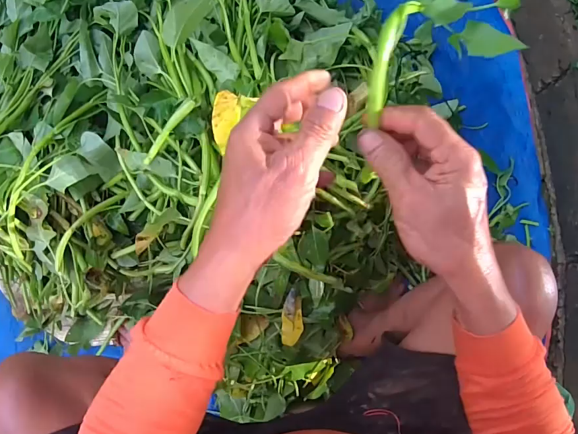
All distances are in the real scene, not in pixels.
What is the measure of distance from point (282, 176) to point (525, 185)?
2.657 feet

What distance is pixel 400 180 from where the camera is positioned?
28.4cm

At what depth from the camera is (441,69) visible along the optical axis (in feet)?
2.906

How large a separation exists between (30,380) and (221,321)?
0.256 m

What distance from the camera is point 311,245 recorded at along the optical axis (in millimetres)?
603

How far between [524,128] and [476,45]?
0.605 meters

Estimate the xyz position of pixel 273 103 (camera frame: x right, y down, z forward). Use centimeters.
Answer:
(-1.2, -8.7, 30.1)

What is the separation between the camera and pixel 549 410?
286mm

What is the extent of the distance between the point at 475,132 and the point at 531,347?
68.6cm

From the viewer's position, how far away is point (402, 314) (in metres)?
0.536

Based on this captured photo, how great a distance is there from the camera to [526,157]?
2.801 feet

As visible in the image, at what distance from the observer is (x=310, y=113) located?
284 mm

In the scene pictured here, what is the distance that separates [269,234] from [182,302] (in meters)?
0.080

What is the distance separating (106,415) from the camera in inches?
10.51

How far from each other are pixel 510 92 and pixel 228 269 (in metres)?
0.933

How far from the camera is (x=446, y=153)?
0.271 meters

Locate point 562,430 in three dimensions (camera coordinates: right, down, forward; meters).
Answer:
(0.260, 0.196, 0.278)

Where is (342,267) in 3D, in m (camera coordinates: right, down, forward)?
(0.090, 0.084, 0.680)
